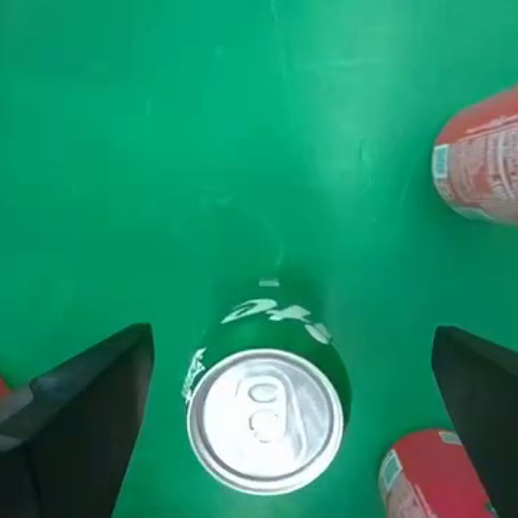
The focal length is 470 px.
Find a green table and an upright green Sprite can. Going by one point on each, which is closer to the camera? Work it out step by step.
Green table: pixel (75, 171), depth ≈ 27.1 cm
Upright green Sprite can: pixel (265, 407), depth ≈ 15.8 cm
Comparison: 15.8 < 27.1
Closer to the camera: upright green Sprite can
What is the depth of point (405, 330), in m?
0.278
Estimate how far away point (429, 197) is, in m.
0.266
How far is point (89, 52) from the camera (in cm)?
26.1
